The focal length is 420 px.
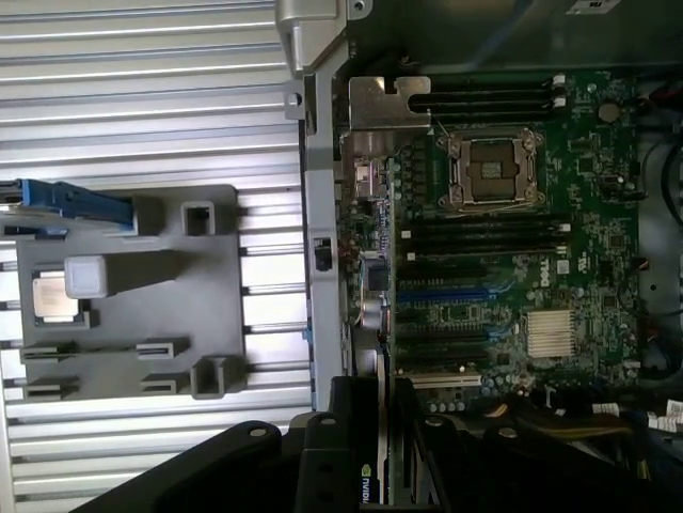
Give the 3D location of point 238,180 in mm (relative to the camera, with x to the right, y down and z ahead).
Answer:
(-102, -80, 416)

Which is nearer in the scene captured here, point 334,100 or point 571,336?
point 334,100

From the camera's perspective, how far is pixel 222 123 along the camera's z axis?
0.41 metres

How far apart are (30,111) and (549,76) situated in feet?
1.65

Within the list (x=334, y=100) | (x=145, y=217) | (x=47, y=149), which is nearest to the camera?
(x=334, y=100)

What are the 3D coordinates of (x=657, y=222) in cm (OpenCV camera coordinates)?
(31.2, -3.8, 41.2)

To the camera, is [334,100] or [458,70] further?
[458,70]

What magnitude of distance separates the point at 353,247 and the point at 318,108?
0.516 ft

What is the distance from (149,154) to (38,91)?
0.12 m

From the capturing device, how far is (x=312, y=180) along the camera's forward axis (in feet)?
0.81

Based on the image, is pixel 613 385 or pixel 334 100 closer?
pixel 334 100

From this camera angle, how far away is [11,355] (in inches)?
16.59

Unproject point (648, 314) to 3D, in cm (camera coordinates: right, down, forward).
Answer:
(30.4, 5.3, 41.3)

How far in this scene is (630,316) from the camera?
16.06 inches

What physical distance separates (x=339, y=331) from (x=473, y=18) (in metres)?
0.24

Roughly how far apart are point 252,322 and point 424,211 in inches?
7.91

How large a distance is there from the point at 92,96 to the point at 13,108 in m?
0.08

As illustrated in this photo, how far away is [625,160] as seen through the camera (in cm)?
40.0

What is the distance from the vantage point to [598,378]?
410mm

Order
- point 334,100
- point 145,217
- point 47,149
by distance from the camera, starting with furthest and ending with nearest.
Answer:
point 47,149 > point 145,217 > point 334,100

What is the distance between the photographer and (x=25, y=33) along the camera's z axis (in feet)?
1.34

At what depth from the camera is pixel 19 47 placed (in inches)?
16.11

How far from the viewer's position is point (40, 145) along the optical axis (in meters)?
0.41
